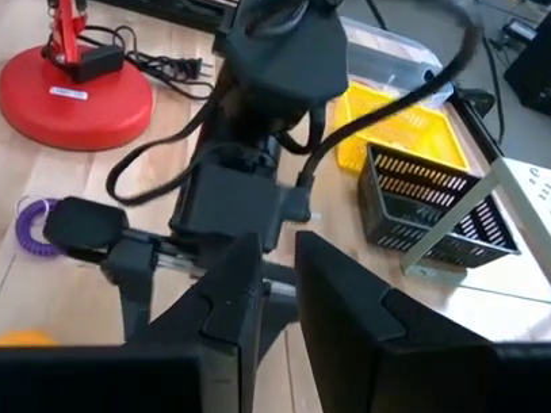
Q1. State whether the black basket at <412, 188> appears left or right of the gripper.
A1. right

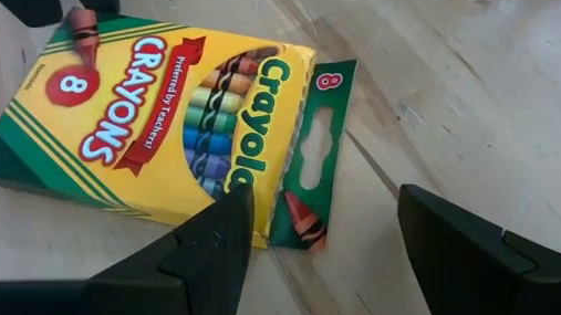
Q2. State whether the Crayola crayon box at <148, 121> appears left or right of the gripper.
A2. left

